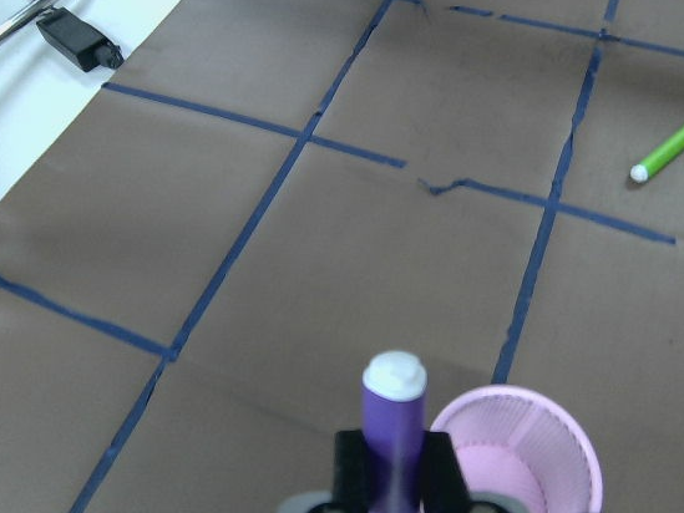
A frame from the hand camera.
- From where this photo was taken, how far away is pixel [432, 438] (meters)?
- 0.151 m
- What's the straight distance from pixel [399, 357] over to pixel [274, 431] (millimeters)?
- 288 mm
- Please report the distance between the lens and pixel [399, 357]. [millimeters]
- 148 mm
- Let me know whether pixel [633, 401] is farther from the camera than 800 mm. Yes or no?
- no
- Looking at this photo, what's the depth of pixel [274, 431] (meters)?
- 0.412 m
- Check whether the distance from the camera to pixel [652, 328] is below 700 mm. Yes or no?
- yes
